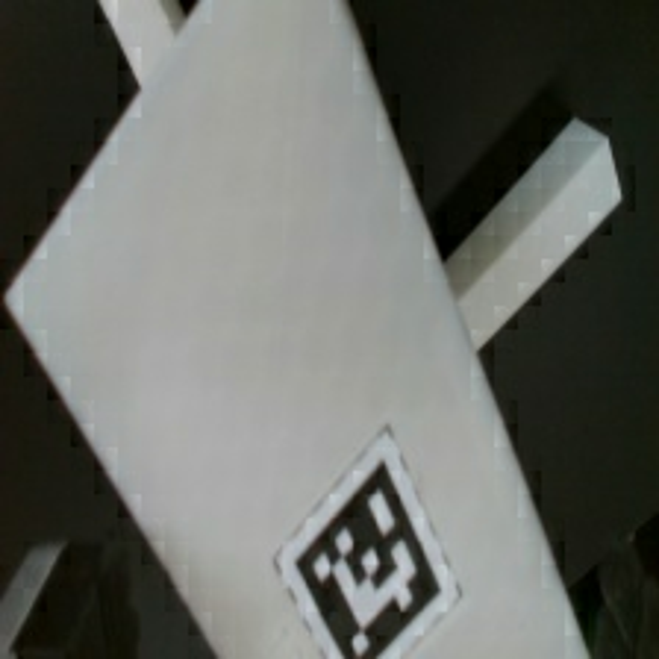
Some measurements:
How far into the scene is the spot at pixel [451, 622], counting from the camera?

0.089 m

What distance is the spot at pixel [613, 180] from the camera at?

0.226 m

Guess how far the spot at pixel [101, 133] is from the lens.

0.233 m

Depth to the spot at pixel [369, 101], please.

0.069 m

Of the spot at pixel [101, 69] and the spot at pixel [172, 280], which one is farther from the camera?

The spot at pixel [101, 69]

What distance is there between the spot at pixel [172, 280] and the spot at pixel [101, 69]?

0.188 m

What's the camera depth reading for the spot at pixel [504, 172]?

0.252 m

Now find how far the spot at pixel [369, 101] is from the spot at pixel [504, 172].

0.205 m

